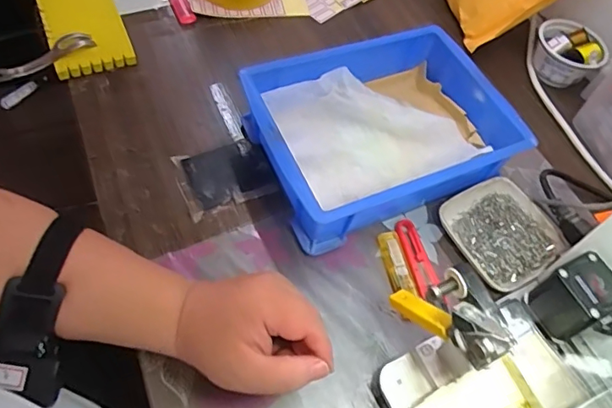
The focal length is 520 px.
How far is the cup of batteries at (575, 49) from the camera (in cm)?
64.9
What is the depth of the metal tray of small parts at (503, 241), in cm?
49.4
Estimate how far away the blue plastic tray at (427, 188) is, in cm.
51.5
